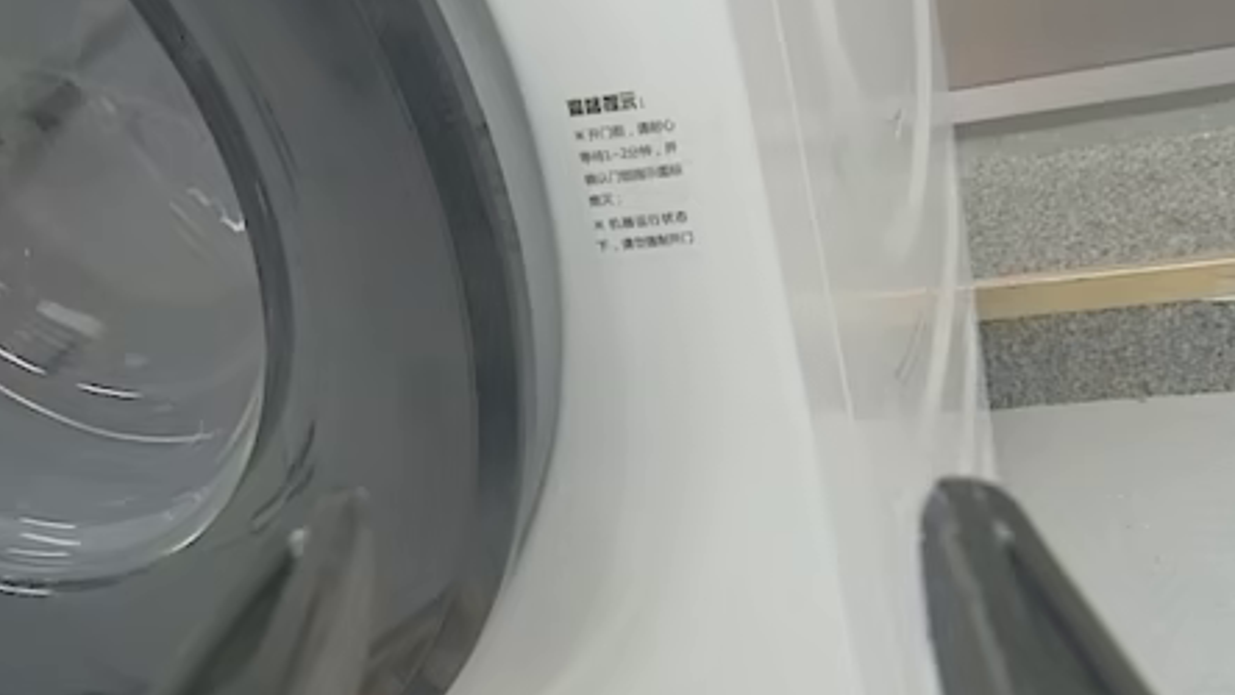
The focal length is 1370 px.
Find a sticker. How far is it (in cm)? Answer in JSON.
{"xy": [627, 140], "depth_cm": 39.9}
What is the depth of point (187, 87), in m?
0.444
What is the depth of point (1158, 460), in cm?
102.7
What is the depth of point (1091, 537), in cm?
96.3
